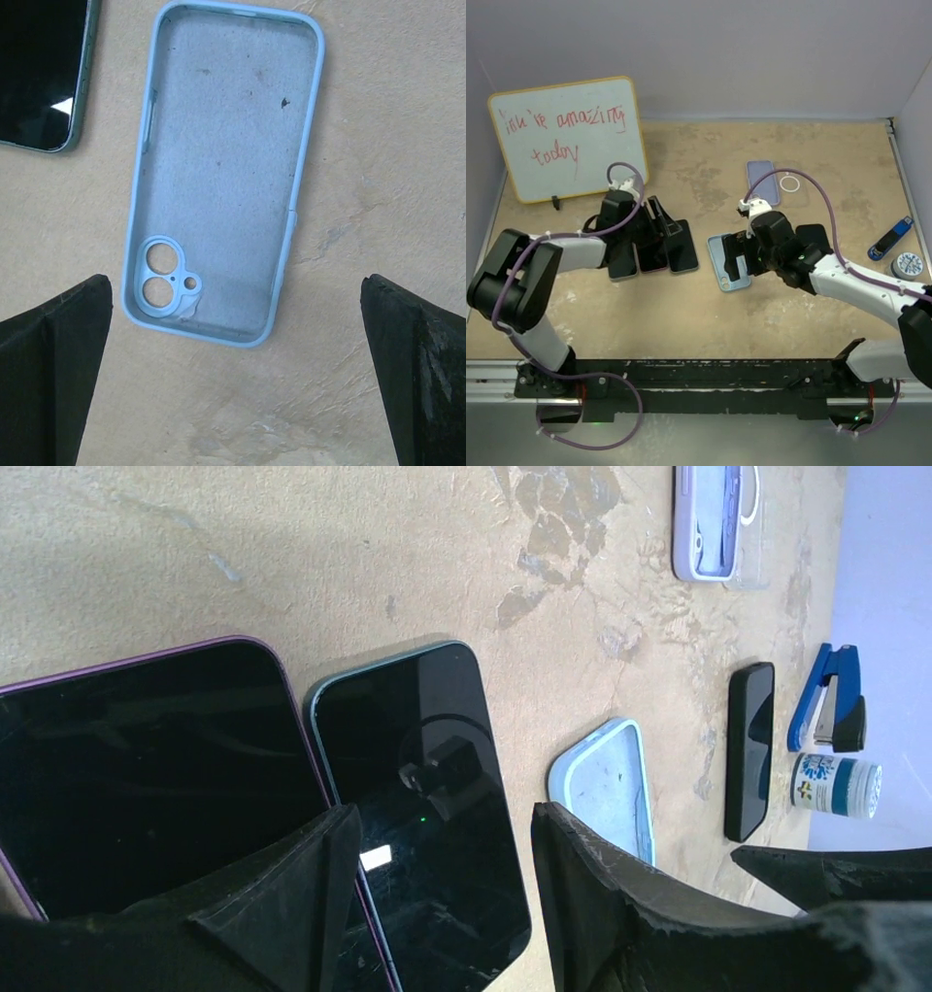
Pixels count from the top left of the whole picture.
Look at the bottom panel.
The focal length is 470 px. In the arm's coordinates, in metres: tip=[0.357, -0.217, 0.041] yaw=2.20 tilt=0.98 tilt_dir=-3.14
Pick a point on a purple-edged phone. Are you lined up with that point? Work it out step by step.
Purple-edged phone: at (144, 762)
Where the gripper would land, going straight down: (403, 798)
Gap right in the image: about -0.076 m
Gap up in the image: about 0.021 m
Image right, in the arm's axes = (cos(yaw), sin(yaw)) = (cos(2.20), sin(2.20)) = (-0.589, 0.808)
Image up, in the arm's axes = (-sin(yaw), cos(yaw)) = (-0.808, -0.589)
Move = gap right * image right + gap up * image up = -0.076 * (-0.589, 0.808) + 0.021 * (-0.808, -0.589) = (0.028, -0.074) m
Target = tip + move = (0.357, -0.217) + (0.028, -0.074) = (0.385, -0.291) m
Distance to move = sqrt(0.028^2 + (-0.074)^2) = 0.079 m
Lined up (within 0.02 m)? 0.079 >= 0.02, so no
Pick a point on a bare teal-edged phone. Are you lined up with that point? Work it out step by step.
Bare teal-edged phone: at (384, 708)
Where the gripper would land, going straight down: (403, 798)
Gap right in the image: about -0.007 m
Gap up in the image: about 0.032 m
Image right, in the arm's axes = (cos(yaw), sin(yaw)) = (cos(2.20), sin(2.20)) = (-0.589, 0.808)
Image up, in the arm's axes = (-sin(yaw), cos(yaw)) = (-0.808, -0.589)
Move = gap right * image right + gap up * image up = -0.007 * (-0.589, 0.808) + 0.032 * (-0.808, -0.589) = (-0.022, -0.025) m
Target = tip + move = (0.357, -0.217) + (-0.022, -0.025) = (0.335, -0.242) m
Distance to move = sqrt((-0.022)^2 + (-0.025)^2) = 0.033 m
Lined up (within 0.02 m)? 0.033 >= 0.02, so no
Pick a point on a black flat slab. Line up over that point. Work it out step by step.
Black flat slab: at (751, 751)
Where the gripper would land, going straight down: (403, 798)
Gap right in the image: about 0.337 m
Gap up in the image: about -0.011 m (as if seen from straight overhead; perspective puts the point's pixel above the landing spot)
Image right, in the arm's axes = (cos(yaw), sin(yaw)) = (cos(2.20), sin(2.20)) = (-0.589, 0.808)
Image up, in the arm's axes = (-sin(yaw), cos(yaw)) = (-0.808, -0.589)
Move = gap right * image right + gap up * image up = 0.337 * (-0.589, 0.808) + (-0.011) * (-0.808, -0.589) = (-0.190, 0.279) m
Target = tip + move = (0.357, -0.217) + (-0.190, 0.279) = (0.167, 0.062) m
Distance to move = sqrt((-0.190)^2 + 0.279^2) = 0.338 m
Lined up before the move (within 0.02 m)? 0.338 >= 0.02, so no
